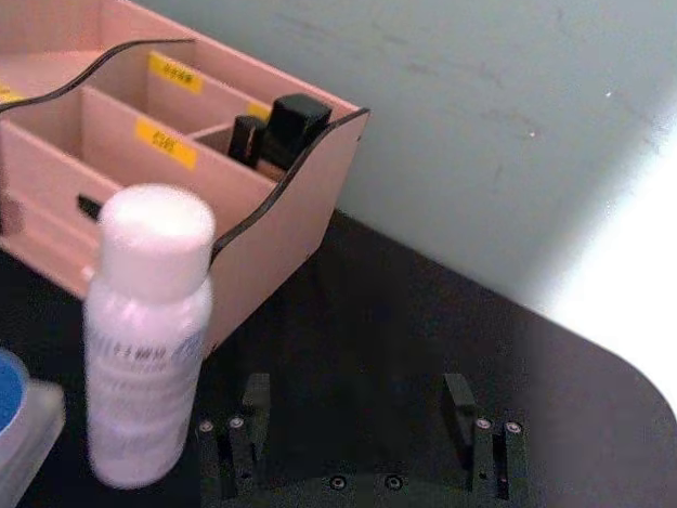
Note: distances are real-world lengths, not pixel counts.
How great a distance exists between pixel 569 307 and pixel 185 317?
414mm

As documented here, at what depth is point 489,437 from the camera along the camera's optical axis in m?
0.13

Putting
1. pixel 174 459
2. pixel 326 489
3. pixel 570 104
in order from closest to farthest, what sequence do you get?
pixel 326 489 → pixel 174 459 → pixel 570 104

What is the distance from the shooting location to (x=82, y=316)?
26.5 cm

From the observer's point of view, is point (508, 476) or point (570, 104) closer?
point (508, 476)

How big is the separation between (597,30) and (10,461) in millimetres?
454

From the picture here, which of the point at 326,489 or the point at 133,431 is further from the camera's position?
the point at 133,431

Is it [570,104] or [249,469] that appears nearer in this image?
[249,469]

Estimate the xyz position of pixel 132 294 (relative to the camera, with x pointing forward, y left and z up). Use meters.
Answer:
(0.137, 0.067, -0.013)

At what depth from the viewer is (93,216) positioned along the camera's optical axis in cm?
24.7

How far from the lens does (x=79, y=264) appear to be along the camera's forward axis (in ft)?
0.94

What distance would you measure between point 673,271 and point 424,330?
24.2 centimetres

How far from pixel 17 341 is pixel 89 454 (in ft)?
0.28

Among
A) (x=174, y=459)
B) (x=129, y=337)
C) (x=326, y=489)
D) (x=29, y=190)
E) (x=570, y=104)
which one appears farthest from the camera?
(x=570, y=104)

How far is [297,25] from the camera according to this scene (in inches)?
16.46

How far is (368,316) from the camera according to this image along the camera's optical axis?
35.3 cm

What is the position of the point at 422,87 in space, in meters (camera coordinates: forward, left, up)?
(0.400, -0.080, 0.157)

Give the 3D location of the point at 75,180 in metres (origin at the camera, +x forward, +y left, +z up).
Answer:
(0.241, 0.150, 0.042)

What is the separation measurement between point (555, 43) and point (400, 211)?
206 mm

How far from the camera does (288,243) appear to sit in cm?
31.2

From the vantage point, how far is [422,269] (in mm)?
436

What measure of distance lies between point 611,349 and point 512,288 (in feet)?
0.38

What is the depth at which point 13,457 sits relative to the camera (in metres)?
0.17
